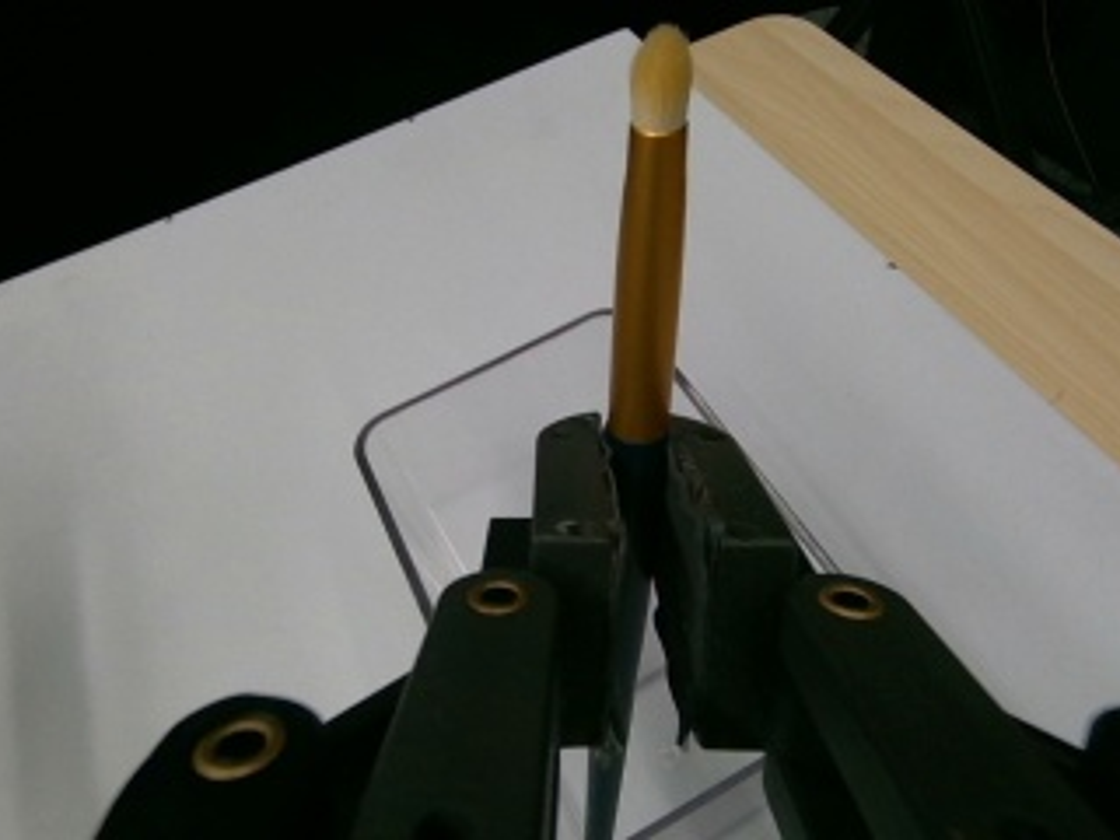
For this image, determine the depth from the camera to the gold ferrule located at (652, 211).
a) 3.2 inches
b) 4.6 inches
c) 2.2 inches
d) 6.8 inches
a
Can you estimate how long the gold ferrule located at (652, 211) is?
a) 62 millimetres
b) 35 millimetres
b
